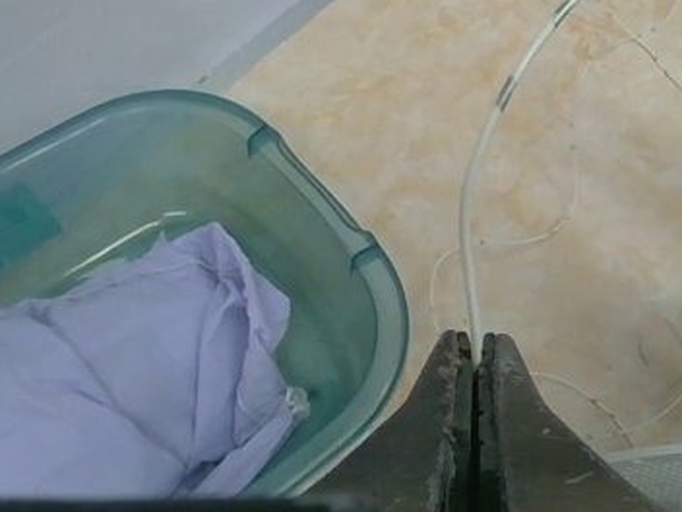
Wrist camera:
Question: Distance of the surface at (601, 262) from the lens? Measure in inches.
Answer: 20 in.

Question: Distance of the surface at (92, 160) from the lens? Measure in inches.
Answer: 20 in.

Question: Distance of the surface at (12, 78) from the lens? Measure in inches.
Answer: 21 in.

